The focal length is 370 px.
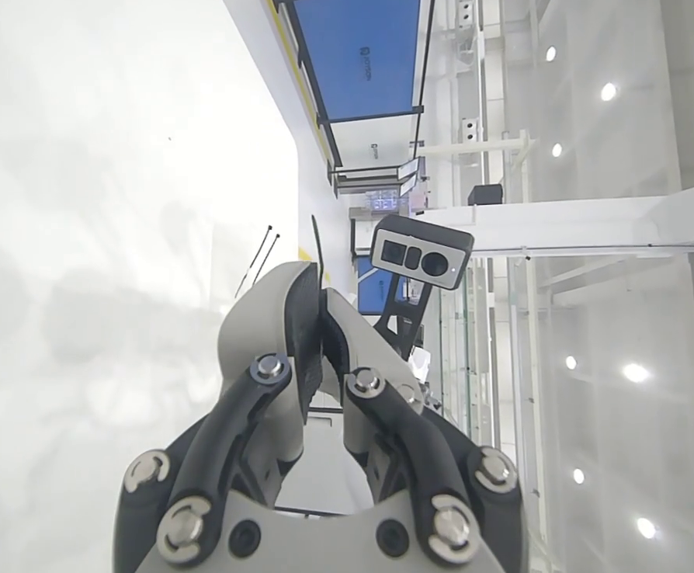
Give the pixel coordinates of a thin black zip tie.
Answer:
(317, 239)

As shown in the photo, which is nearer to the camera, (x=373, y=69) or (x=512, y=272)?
(x=373, y=69)

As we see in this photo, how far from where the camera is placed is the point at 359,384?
0.292 ft

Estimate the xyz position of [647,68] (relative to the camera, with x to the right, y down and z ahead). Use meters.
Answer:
(2.767, -2.023, 3.399)

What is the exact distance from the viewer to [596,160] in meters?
4.00

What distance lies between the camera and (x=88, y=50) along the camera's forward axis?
0.22 m

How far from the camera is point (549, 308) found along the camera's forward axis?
486.2cm

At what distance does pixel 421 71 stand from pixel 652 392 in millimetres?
3513

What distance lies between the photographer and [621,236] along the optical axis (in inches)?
139.81

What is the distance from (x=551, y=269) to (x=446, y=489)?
18.411ft

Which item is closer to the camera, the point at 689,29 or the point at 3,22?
the point at 3,22

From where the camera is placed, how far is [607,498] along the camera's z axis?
149.88 inches

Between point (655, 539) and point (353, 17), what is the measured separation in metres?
4.96

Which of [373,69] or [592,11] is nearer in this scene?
[373,69]

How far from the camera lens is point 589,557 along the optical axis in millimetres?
3971

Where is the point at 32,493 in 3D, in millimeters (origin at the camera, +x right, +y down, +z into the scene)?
(-174, 114, 176)

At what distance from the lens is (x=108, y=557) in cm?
22.4

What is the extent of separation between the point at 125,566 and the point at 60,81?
0.866 feet
